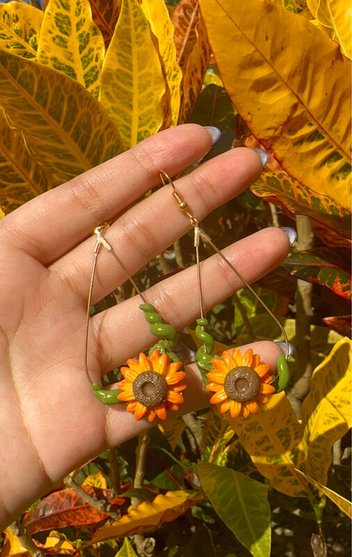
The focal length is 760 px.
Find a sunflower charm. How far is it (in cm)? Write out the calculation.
Position in the image: (239, 383)
Edge pixels: (229, 352), (248, 415)
Span in the image = √((248 - 229)² + (415 - 352)²) = 66 px
Physical span ≈ 2.1 cm
Depth = focal length · physical span / span in the image = 760 · 2.1 / 66 = 24.2 cm
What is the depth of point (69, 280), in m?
0.26
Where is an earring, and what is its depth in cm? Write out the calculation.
Position in the image: (232, 367)
Edge pixels: (163, 170), (255, 413)
Span in the image = √((255 - 163)² + (413 - 170)²) = 260 px
Physical span ≈ 8.3 cm
Depth = focal length · physical span / span in the image = 760 · 8.3 / 260 = 24.3 cm
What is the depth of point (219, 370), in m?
0.24
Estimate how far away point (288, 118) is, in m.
0.22
